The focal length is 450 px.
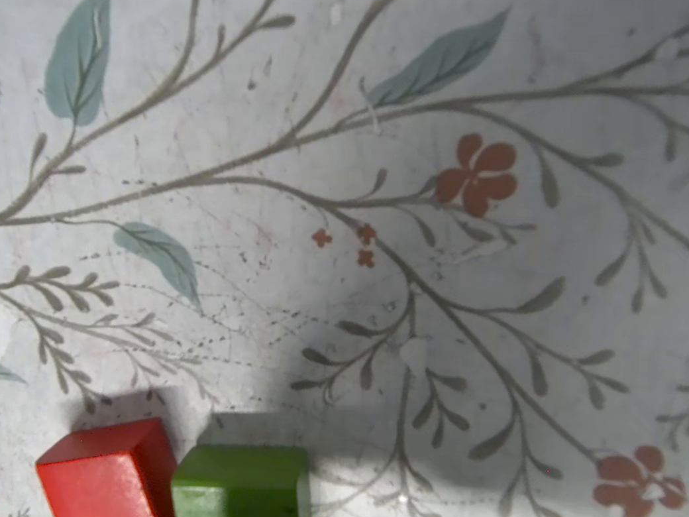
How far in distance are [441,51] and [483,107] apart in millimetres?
13

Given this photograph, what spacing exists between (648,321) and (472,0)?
0.233 feet

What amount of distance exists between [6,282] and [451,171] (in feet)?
0.371

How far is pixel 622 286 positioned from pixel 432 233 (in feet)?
0.133

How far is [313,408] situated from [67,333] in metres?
0.066

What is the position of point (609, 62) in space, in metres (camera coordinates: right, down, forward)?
(0.050, -0.034, 0.092)

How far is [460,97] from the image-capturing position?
9.5cm

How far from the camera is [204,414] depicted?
111 millimetres

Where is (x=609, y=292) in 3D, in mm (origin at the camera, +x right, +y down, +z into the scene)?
(55, 7, 98)

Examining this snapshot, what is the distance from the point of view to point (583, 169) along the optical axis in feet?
0.312

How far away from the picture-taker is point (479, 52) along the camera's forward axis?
9.3 cm

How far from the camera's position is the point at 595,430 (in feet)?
0.337

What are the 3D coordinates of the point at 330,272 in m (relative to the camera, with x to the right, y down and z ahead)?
(-0.004, 0.003, 0.103)

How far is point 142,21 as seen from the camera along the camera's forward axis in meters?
0.098

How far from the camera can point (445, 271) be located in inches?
3.95

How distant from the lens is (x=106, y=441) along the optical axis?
0.106 meters

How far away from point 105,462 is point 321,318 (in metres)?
0.061

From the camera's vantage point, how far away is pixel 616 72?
0.302 feet
